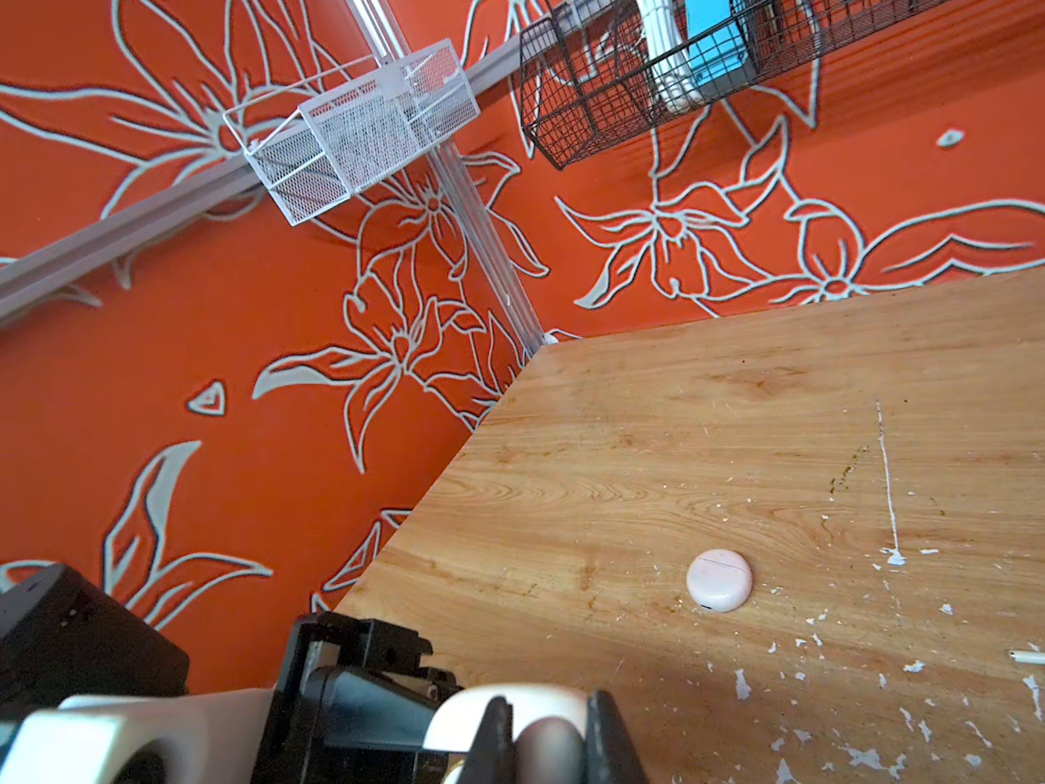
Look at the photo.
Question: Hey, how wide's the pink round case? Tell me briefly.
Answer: Best guess: 0.050 metres.

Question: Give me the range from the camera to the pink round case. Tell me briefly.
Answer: The pink round case sits about 0.389 metres away.

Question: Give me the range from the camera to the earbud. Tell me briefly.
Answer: 0.077 metres or so.

